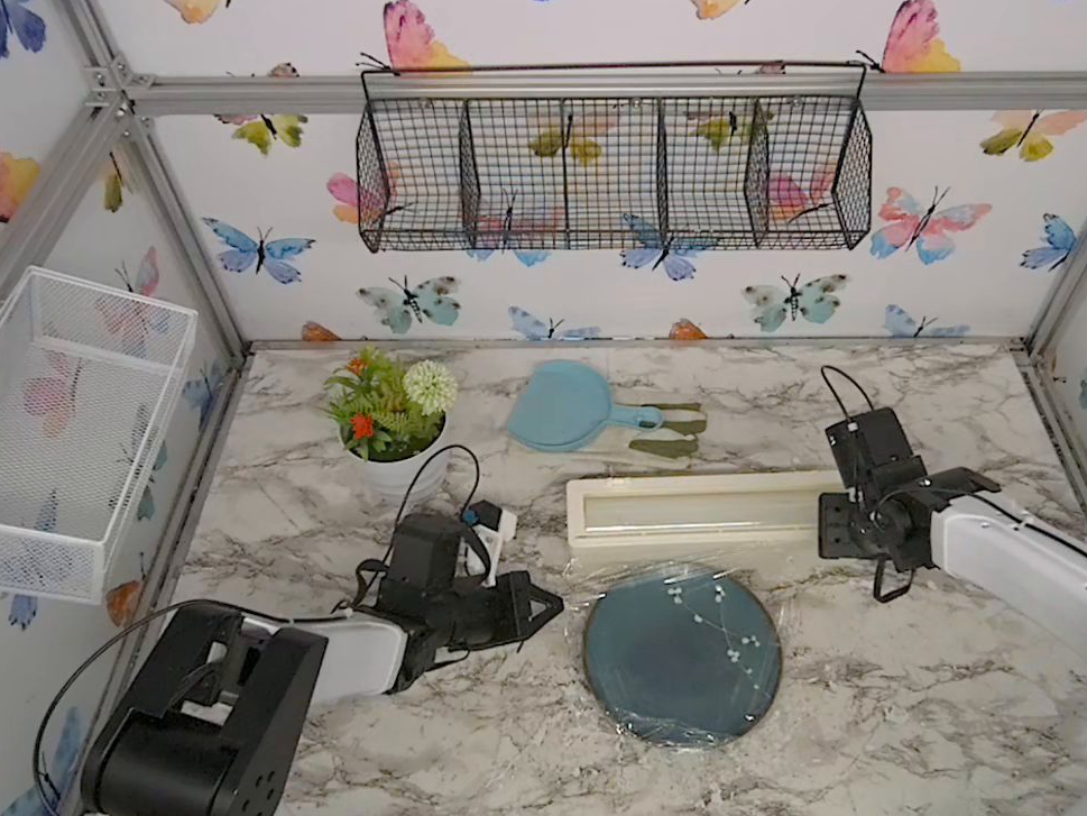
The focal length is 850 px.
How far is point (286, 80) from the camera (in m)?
0.955
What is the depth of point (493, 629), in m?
0.834
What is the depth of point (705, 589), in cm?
95.6
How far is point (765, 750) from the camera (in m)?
0.867
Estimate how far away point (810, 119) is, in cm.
95.7
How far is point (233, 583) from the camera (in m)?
0.992
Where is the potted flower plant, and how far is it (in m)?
(393, 420), 0.904 m
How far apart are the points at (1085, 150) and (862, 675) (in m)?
0.683
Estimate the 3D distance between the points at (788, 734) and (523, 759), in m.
0.275
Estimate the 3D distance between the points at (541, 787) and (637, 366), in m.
0.592
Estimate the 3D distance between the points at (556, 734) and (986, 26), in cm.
88.6
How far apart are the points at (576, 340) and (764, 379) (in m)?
0.285
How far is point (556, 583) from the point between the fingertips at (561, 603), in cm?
6.7
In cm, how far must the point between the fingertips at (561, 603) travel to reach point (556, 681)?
8.3
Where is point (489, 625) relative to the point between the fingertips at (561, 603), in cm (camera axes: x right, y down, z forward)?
-6.6, 0.2, -9.6
